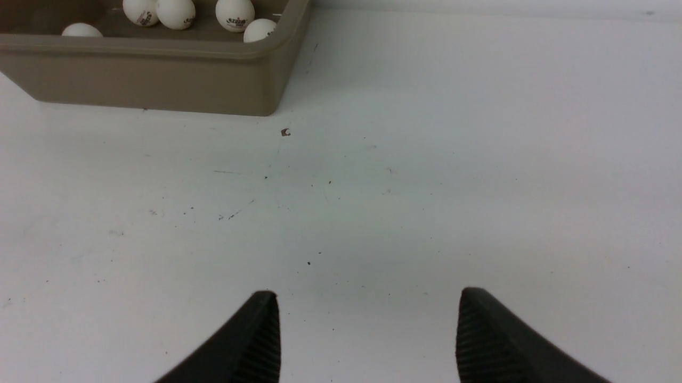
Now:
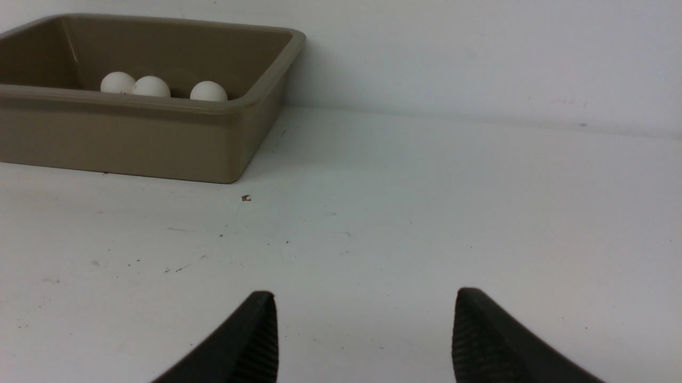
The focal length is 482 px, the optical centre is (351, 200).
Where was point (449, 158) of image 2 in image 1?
[496, 68]
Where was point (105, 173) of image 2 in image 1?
[145, 110]
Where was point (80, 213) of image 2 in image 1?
[129, 158]
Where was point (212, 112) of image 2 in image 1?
[242, 57]
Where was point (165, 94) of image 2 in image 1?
[190, 13]
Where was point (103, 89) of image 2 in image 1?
[126, 9]
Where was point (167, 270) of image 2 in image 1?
[220, 218]
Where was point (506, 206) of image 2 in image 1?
[555, 128]
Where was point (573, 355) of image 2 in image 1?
[612, 297]
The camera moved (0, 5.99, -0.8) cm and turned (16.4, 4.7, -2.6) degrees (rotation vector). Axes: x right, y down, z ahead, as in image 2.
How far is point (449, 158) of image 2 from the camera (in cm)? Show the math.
In image 1: (496, 68)
Lens distortion: small
Corrected for the turn = (496, 68) rotated by (-16.4, -4.7, 2.6) degrees = (452, 216)
Shift in y = 216 - 158 = 58 px
Pixels from centre = 216 - 200 = 16 px
Depth = (focal length * move down - pixels from centre * move ahead) / shift = (482 * 5.99 - 16 * (-0.8)) / 58 = (2887.18 - (-12.8)) / 58 = 2899.98 / 58 = 50.0 cm
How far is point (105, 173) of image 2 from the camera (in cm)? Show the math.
In image 1: (145, 110)
Lens distortion: small
Corrected for the turn = (145, 110) rotated by (-16.4, -4.7, 2.6) degrees = (101, 238)
Shift in y = 238 - 173 = 65 px
Pixels from centre = 238 - 200 = 38 px
Depth = (focal length * move down - pixels from centre * move ahead) / shift = (482 * 5.99 - 38 * (-0.8)) / 65 = (2887.18 - (-30.4)) / 65 = 2917.58 / 65 = 44.9 cm
